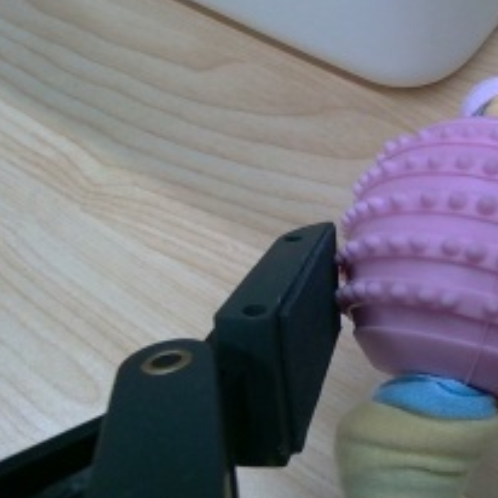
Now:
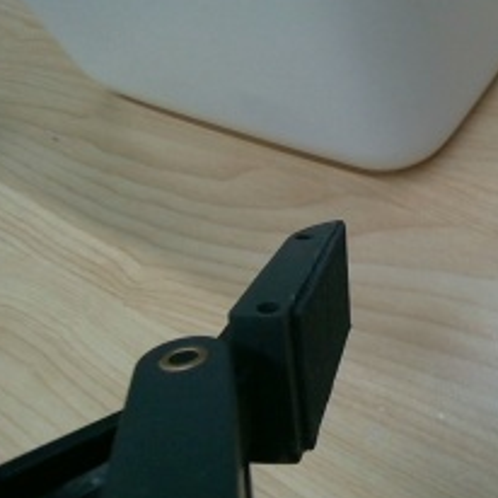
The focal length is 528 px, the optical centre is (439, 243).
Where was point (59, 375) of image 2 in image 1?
[7, 287]
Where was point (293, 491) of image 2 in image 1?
hidden
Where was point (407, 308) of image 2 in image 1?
hidden
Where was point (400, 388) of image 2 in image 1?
hidden
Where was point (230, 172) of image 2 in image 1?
[207, 62]
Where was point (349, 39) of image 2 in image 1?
out of view
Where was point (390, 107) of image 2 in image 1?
[419, 19]
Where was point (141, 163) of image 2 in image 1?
[91, 33]
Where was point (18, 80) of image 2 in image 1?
out of view
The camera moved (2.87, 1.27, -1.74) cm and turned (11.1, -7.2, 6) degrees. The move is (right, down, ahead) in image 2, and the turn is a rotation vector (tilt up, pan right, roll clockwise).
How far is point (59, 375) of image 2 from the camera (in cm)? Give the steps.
In image 1: (7, 287)
Lens distortion: too large to triangulate
Depth ≈ 20.2 cm
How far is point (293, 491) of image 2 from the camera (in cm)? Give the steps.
In image 1: hidden, so can't triangulate
Depth ≈ 16.3 cm
